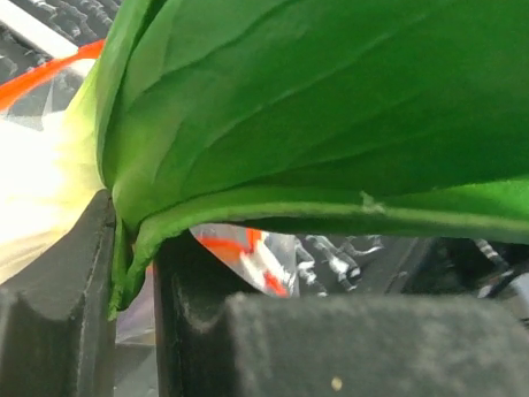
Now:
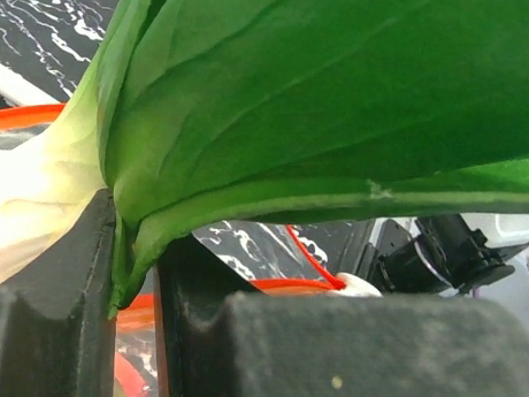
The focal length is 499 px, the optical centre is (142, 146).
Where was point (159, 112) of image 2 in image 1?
moved
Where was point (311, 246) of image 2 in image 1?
hidden
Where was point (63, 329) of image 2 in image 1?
on the gripper
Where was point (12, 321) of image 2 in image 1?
on the gripper
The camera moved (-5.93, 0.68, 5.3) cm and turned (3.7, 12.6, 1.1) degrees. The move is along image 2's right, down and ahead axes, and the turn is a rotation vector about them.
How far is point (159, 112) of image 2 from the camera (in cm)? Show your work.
Same point in image 1: it moved, so can't triangulate
Depth by eye ≈ 8.8 cm
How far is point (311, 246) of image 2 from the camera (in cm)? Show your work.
Same point in image 1: hidden, so can't triangulate
Depth by eye ≈ 55.9 cm
